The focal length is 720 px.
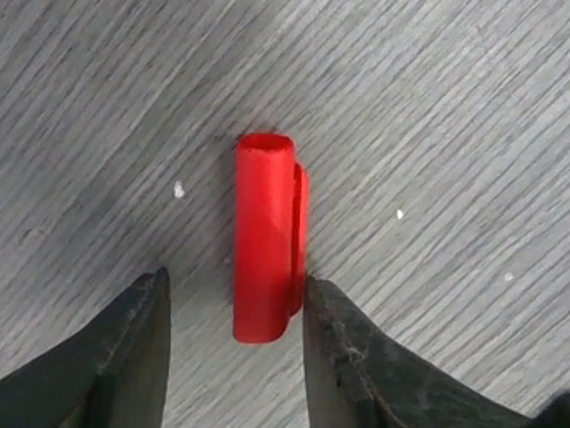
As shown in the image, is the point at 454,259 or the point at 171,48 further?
the point at 454,259

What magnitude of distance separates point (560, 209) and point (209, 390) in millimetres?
86

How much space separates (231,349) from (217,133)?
50 mm

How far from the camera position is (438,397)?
8.5 cm

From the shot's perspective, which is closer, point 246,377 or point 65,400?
point 65,400

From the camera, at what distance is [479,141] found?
14.4 cm

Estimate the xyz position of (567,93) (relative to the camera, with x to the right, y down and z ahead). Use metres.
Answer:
(0.055, -0.024, 0.142)

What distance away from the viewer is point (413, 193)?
148 mm

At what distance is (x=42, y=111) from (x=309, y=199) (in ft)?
0.179

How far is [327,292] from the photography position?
133 mm

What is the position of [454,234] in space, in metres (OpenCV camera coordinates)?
(0.036, 0.004, 0.153)

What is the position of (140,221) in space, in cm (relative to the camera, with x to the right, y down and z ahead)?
(-2.9, 0.1, 14.3)

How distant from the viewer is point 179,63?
13.1cm

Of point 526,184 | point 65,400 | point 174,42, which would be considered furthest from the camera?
point 526,184

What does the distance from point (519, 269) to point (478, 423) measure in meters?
0.090

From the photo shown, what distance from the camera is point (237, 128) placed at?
0.137 metres

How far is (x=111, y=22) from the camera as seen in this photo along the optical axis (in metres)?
0.126

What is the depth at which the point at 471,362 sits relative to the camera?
16.8 cm

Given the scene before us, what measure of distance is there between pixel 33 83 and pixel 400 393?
86 millimetres

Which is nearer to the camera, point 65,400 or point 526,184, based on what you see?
point 65,400

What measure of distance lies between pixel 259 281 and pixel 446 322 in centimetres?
4.6

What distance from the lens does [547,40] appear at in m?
0.137

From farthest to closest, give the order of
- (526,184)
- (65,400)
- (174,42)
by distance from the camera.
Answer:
(526,184) > (174,42) > (65,400)
